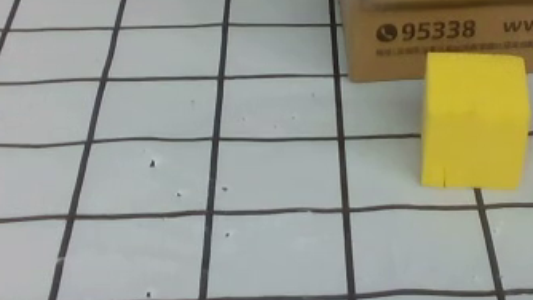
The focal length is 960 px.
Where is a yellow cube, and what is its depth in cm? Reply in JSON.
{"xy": [476, 122], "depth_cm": 33.5}
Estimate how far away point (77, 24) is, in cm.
44.3
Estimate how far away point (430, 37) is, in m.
0.389
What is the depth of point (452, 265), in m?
0.328
